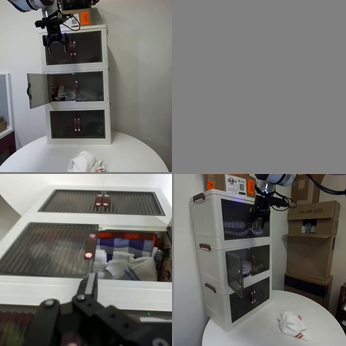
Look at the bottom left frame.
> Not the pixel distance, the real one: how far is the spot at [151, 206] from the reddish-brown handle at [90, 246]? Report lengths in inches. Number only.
11.6
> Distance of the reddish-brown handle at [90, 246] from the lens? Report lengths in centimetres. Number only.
40.2
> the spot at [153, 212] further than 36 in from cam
no
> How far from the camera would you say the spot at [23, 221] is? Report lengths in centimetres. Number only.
51.4
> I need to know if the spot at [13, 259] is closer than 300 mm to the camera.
no
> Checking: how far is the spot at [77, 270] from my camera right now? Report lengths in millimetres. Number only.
347
